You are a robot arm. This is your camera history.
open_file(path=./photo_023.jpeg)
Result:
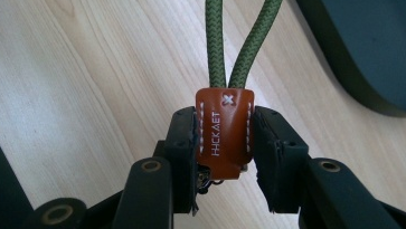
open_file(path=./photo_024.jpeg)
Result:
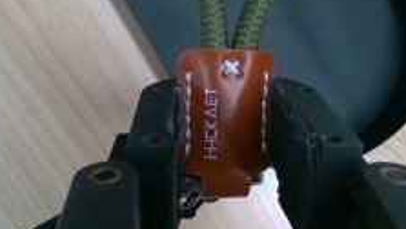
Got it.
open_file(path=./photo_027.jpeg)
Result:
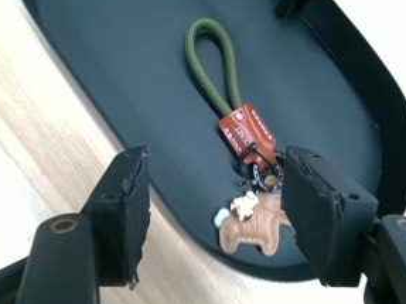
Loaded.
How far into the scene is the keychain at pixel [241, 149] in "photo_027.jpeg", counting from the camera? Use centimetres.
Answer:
19.3 cm.
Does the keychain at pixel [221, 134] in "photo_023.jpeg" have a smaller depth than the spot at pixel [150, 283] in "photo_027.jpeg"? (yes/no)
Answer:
Yes.
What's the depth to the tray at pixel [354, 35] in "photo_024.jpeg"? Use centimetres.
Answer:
24.7 cm.
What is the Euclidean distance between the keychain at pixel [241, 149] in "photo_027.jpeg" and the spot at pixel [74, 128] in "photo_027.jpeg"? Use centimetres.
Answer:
10.7 cm.
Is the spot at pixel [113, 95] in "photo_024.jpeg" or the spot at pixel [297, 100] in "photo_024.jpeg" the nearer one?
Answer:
The spot at pixel [297, 100] in "photo_024.jpeg".
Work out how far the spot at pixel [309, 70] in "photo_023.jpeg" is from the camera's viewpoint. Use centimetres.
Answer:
21.7 cm.
